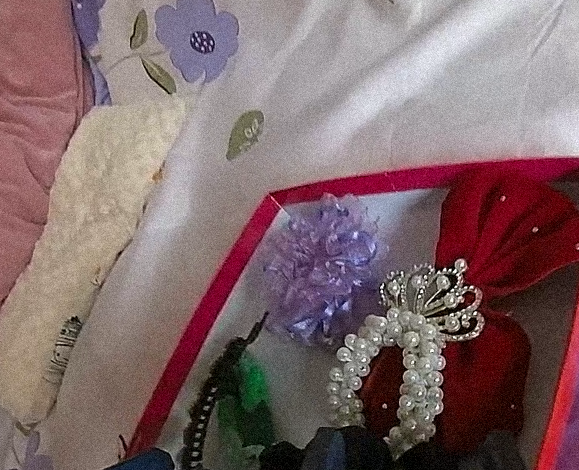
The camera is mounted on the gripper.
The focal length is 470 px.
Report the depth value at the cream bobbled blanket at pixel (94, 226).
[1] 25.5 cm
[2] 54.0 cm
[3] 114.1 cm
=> 2
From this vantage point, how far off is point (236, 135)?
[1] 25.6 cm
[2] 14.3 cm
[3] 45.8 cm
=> 3
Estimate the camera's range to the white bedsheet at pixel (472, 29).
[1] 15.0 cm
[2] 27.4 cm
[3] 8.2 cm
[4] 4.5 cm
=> 2
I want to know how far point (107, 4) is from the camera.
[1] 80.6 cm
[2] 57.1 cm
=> 2
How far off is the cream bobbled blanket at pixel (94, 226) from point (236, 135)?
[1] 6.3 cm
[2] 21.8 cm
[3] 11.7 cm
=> 2
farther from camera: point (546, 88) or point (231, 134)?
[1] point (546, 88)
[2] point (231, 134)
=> 2
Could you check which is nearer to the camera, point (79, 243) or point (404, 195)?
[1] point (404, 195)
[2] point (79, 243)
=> 1
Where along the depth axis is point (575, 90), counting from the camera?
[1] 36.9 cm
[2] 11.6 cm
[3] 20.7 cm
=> 3
